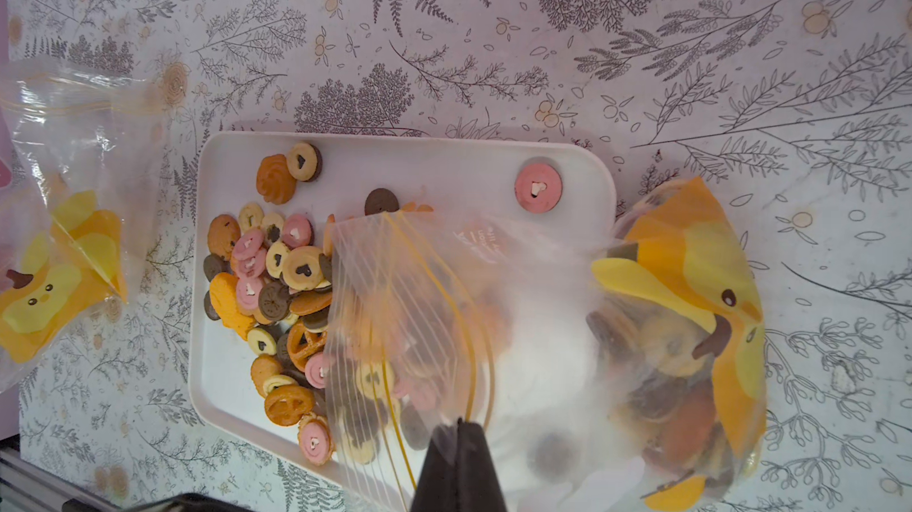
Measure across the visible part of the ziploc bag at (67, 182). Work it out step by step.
True span ≈ 29.8 cm
Endpoints: (42, 351), (84, 70)
Span in the image = sqrt((84 - 42)^2 + (351 - 70)^2) = 284 px
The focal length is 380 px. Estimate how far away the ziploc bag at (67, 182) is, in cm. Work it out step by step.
Depth = focal length * true span / span in the image = 380 * 29.8 / 284 = 39.9 cm
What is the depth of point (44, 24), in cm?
50.8
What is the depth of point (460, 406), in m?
0.106
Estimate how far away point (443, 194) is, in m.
0.286
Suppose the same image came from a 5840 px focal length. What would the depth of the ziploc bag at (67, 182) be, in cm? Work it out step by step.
Depth = focal length * true span / span in the image = 5840 * 29.8 / 284 = 612.8 cm
